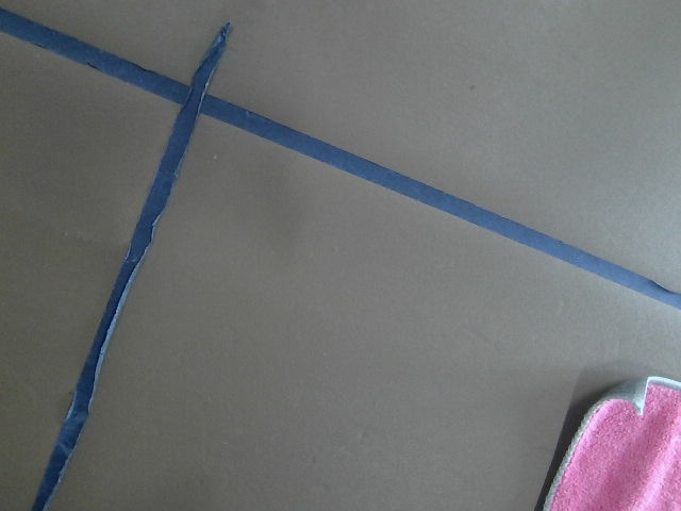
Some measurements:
Could you estimate how far the spot at pixel (408, 153) is from the camera?
Approximately 27.2 centimeters
Tell me how far into the scene the spot at pixel (296, 20) sits, measured from the camera.
Approximately 25.5 centimeters
How much distance separates the camera from the spot at pixel (144, 88)?
Approximately 24.1 centimeters
Need depth of the spot at pixel (238, 270) from the camera.
Approximately 25.5 centimeters
